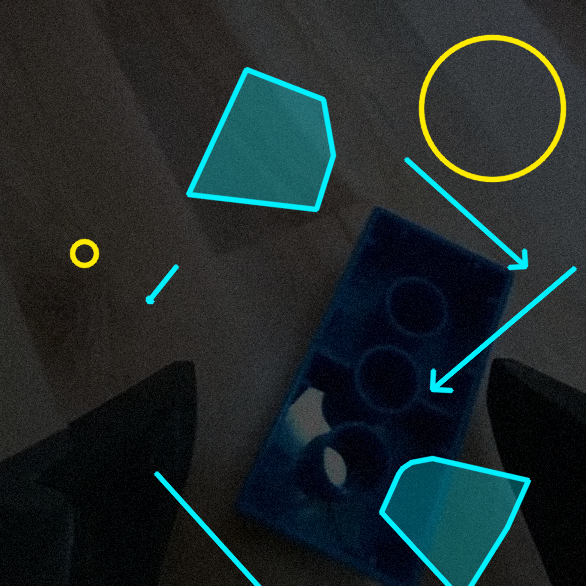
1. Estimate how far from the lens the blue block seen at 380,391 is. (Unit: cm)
11 cm
